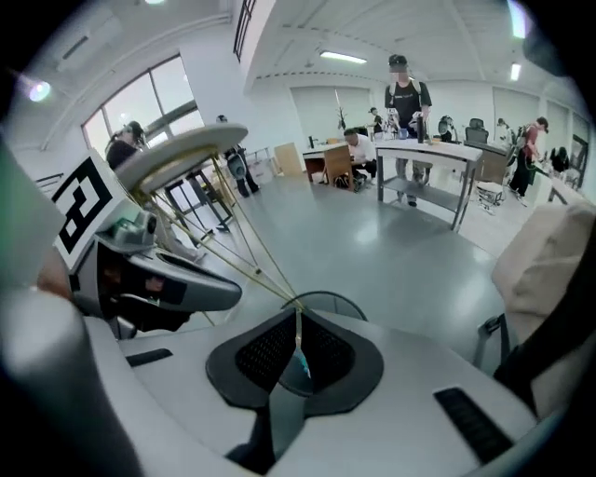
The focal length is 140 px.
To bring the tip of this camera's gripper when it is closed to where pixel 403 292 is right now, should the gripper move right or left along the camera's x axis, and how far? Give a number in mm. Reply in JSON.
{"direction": "right", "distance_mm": 454}

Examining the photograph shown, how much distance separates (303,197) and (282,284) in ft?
3.91

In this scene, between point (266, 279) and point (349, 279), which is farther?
point (266, 279)

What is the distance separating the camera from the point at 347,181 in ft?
6.14

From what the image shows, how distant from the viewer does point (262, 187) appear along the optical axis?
2897 mm

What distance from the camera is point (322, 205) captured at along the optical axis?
1.33 m

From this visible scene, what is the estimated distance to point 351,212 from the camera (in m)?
1.08

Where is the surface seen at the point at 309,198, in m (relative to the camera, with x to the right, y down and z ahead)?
(0.129, -0.479, 1.553)

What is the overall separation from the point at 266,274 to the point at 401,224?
0.94 metres

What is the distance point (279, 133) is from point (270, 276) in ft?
13.36

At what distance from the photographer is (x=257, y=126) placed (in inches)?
119.06

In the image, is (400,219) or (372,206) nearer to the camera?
(400,219)

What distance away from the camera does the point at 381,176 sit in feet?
3.35

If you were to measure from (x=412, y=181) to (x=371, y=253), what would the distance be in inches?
34.75

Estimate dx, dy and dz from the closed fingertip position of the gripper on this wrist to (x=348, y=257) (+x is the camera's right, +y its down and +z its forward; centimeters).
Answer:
(28.4, 3.6, 64.1)

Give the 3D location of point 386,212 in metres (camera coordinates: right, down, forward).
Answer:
(0.659, -0.214, 0.952)

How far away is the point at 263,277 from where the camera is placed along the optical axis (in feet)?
2.78

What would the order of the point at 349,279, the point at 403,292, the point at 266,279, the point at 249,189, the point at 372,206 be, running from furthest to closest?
the point at 249,189
the point at 372,206
the point at 266,279
the point at 349,279
the point at 403,292

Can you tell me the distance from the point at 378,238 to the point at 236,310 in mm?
924

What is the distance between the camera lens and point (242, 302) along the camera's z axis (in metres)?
0.74

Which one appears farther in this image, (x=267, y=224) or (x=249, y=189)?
(x=249, y=189)

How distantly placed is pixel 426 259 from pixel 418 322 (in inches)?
13.37

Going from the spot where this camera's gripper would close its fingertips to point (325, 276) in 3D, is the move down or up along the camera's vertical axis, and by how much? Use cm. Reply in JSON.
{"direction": "down", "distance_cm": 12.6}

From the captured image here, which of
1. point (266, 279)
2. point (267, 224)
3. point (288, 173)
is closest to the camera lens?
point (266, 279)

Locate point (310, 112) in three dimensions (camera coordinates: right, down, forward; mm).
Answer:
(370, -3859, 3348)

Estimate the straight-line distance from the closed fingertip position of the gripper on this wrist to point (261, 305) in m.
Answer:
0.68

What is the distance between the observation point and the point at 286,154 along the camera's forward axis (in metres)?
3.64
